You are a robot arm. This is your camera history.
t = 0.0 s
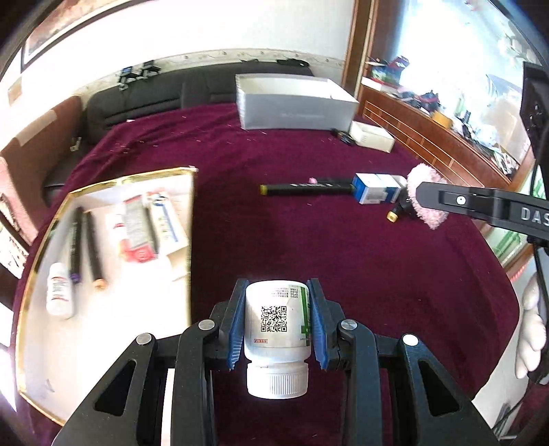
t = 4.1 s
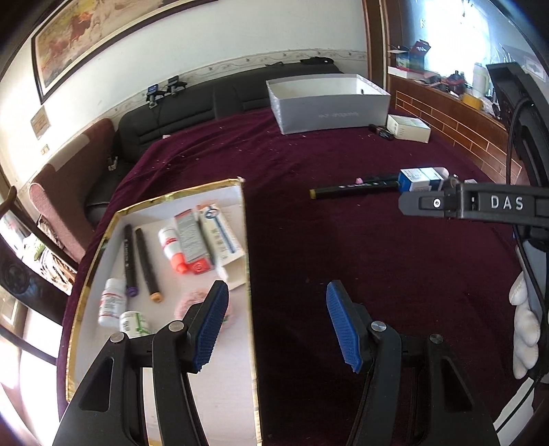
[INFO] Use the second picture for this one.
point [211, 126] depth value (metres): 0.591
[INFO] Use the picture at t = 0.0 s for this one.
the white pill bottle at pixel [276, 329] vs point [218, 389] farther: point [218, 389]
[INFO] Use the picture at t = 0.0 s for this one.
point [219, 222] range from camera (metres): 0.254
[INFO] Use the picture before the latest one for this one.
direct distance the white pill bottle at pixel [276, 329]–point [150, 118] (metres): 0.721
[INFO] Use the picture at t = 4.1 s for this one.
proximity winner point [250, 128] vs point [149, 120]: point [250, 128]
